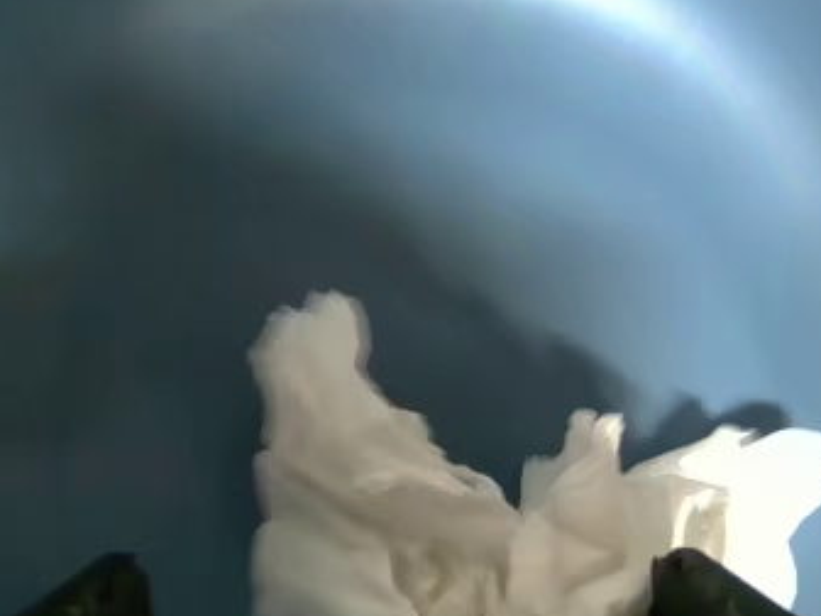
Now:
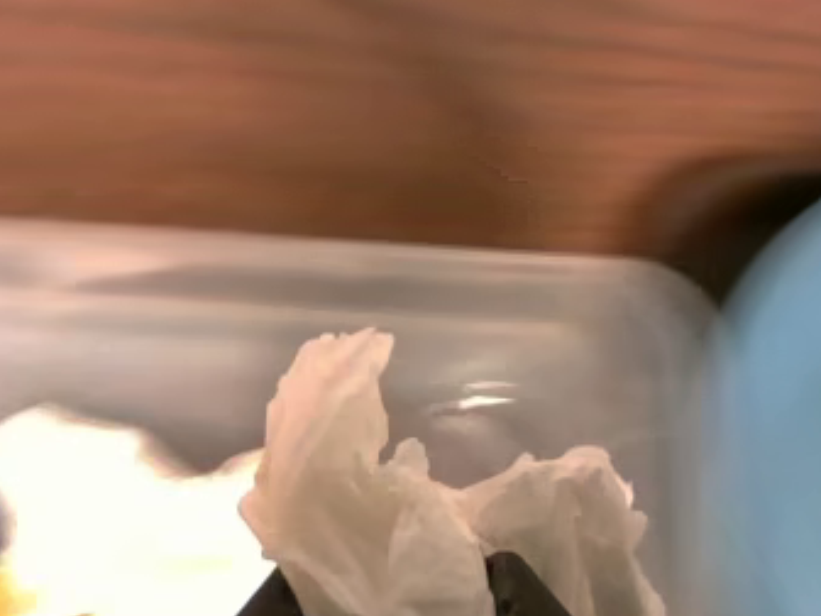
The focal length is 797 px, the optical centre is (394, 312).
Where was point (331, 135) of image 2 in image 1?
out of view
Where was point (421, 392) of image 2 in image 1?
out of view
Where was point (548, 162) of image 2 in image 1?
out of view
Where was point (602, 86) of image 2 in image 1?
out of view
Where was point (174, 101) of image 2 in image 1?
out of view
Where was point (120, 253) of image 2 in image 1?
out of view
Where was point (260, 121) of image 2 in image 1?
out of view
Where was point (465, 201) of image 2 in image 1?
out of view
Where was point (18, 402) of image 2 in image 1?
out of view
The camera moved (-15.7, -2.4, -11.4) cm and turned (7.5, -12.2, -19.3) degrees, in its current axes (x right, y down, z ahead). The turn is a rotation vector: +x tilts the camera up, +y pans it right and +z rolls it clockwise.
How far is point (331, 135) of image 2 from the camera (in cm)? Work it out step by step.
In image 1: out of view, so can't triangulate
Depth ≈ 27.1 cm
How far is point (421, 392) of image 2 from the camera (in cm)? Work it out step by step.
In image 1: out of view, so can't triangulate
Depth ≈ 24.3 cm
